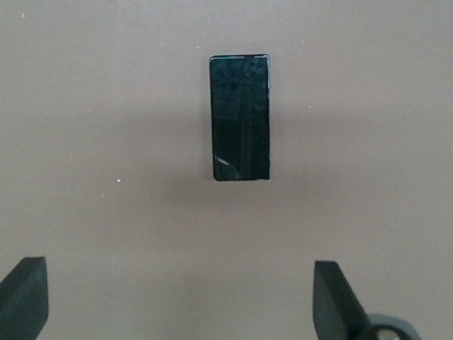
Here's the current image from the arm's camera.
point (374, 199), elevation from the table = 0.0 cm
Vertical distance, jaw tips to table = 40.3 cm
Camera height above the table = 55.5 cm
